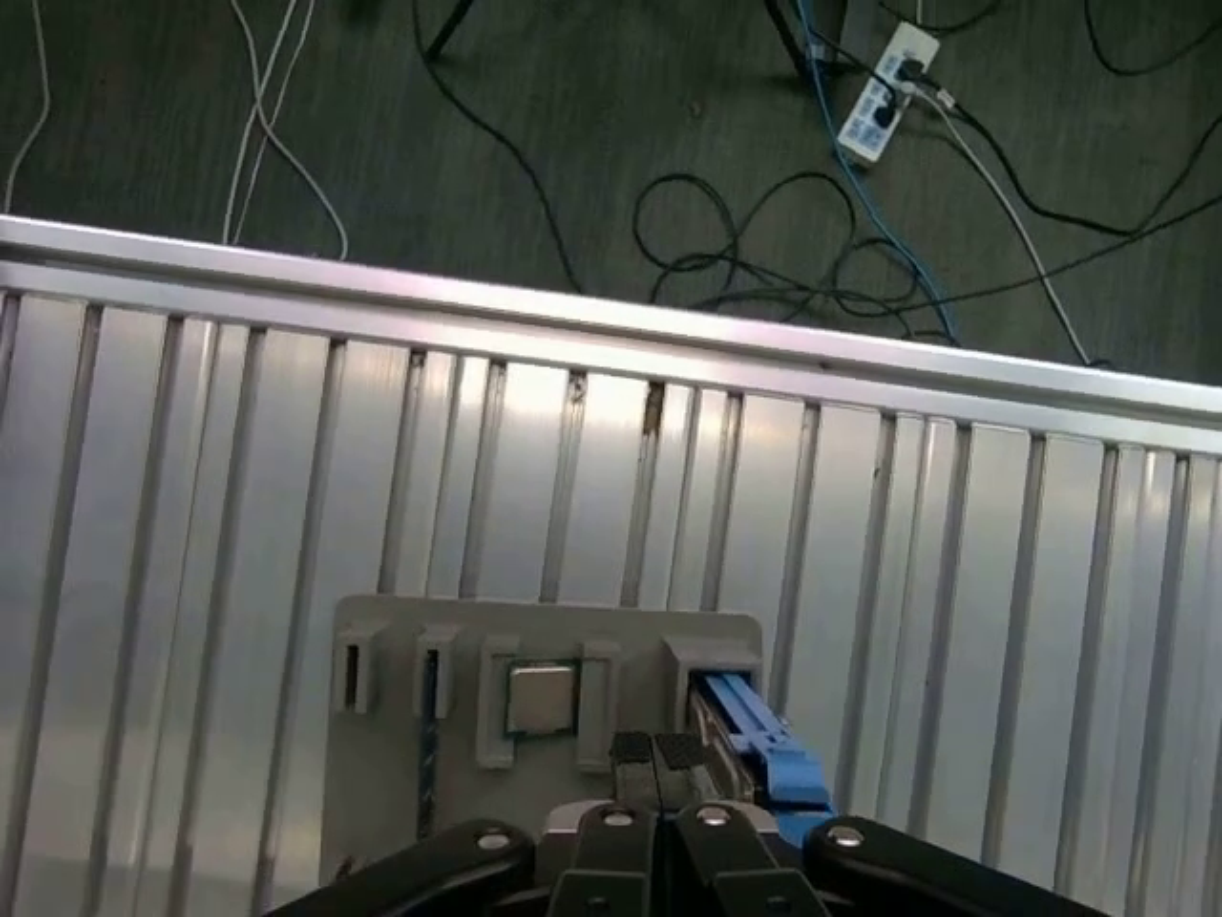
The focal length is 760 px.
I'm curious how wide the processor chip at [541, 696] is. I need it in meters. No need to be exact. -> 0.03m
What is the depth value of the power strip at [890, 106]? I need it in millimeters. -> 1227mm
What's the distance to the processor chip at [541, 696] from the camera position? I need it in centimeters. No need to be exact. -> 36cm
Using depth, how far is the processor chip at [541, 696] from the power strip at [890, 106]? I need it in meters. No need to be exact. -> 1.22m
